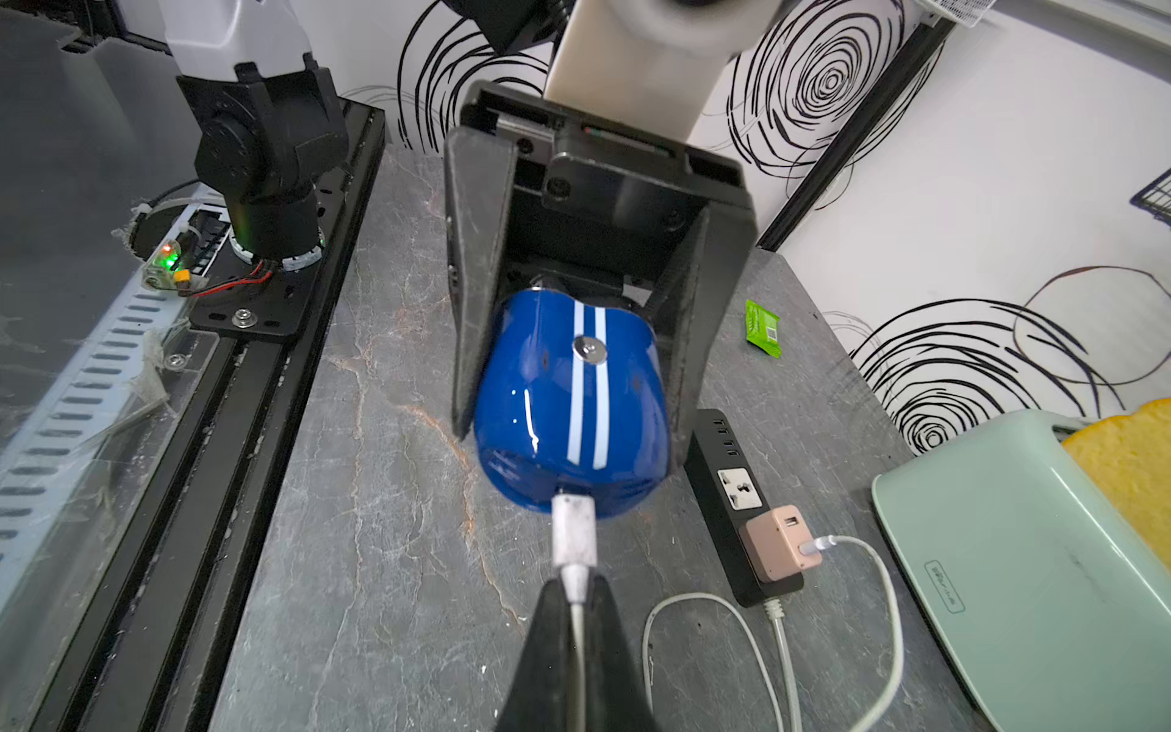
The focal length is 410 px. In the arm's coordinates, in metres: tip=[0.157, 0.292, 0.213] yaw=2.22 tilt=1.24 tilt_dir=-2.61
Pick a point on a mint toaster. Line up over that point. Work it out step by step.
Mint toaster: pixel (1013, 570)
Where the gripper would land: (457, 705)
Offset right in the image ≈ 0.405 m
Offset up in the image ≈ 0.087 m
Image right, in the arm's axes = (cos(yaw), sin(yaw)) = (cos(2.22), sin(2.22)) = (-0.605, 0.797)
Image up, in the arm's axes = (-sin(yaw), cos(yaw)) = (-0.797, -0.605)
Move = offset right × image right + offset up × image up = 0.405 × (-0.605, 0.797) + 0.087 × (-0.797, -0.605) = (-0.314, 0.270) m
Target = tip + move = (0.157, 0.292) + (-0.314, 0.270) = (-0.157, 0.562) m
Length of the move = √((-0.314)² + 0.270²) = 0.414 m
Lined up to begin with (within 0.02 m)? 0.414 ≥ 0.02, so no
